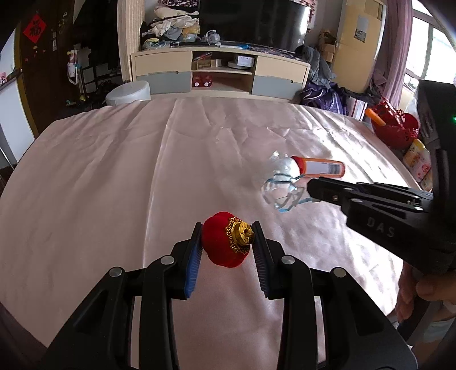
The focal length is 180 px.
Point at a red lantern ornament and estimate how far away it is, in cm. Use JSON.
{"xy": [225, 243], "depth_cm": 9.5}
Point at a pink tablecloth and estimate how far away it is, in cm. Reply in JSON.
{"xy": [114, 176], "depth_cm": 20.1}
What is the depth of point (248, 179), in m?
0.22
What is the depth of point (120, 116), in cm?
31.5
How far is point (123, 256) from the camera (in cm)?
13.7
